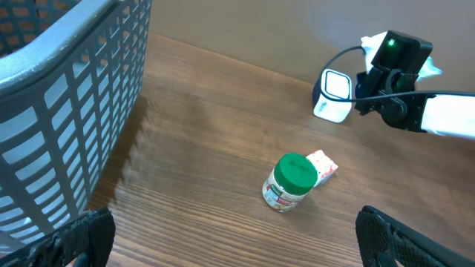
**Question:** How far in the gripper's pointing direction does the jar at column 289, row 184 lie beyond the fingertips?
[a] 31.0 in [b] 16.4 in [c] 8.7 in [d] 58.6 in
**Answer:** c

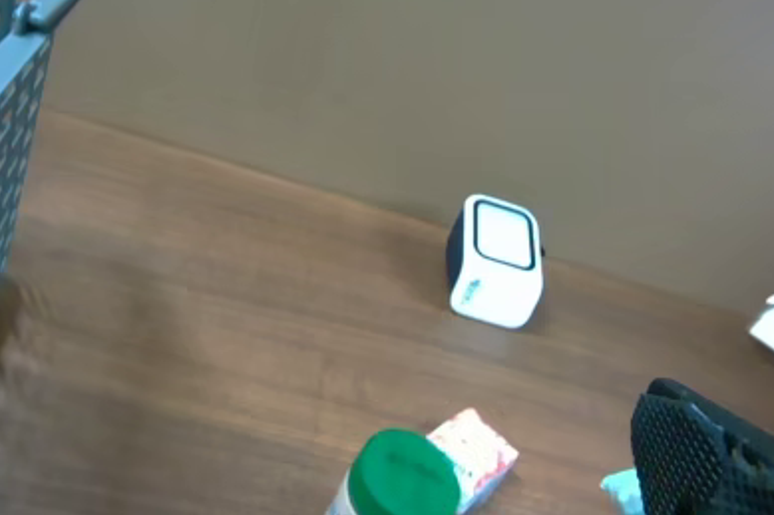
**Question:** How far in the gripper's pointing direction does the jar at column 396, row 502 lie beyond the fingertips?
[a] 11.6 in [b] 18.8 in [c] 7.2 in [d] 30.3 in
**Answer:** c

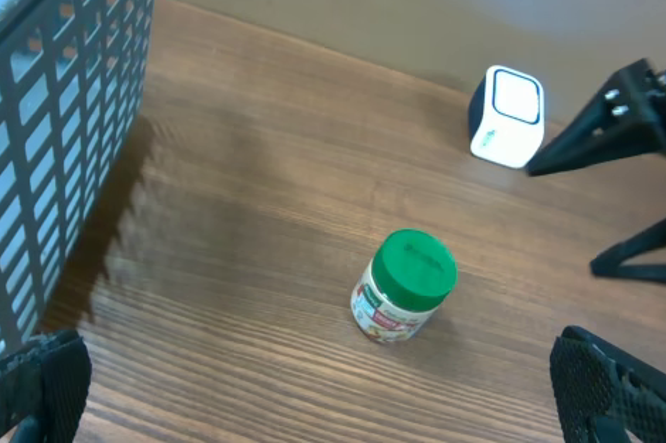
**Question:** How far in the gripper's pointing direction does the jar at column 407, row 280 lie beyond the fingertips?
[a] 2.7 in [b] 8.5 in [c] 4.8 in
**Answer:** b

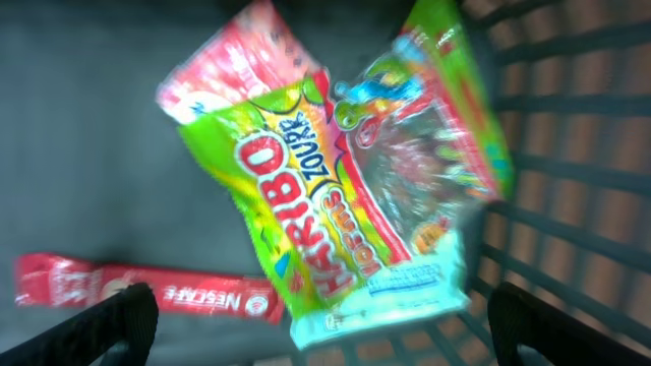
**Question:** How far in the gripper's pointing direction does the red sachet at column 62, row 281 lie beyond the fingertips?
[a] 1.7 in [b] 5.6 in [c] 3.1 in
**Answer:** c

